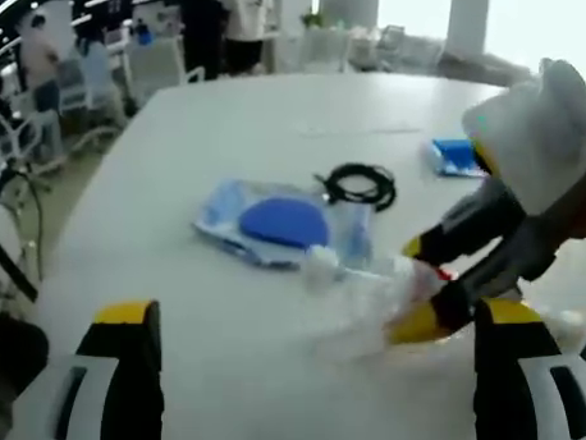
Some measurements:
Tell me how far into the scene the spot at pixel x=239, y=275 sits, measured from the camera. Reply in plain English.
In camera coordinates, the spot at pixel x=239, y=275 has a depth of 290 millimeters.
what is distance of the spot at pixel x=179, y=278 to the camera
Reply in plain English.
In camera coordinates, the spot at pixel x=179, y=278 has a depth of 284 millimeters.
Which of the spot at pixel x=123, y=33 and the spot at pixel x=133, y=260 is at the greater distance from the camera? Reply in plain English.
Out of the spot at pixel x=123, y=33 and the spot at pixel x=133, y=260, the one further from the camera is the spot at pixel x=123, y=33.
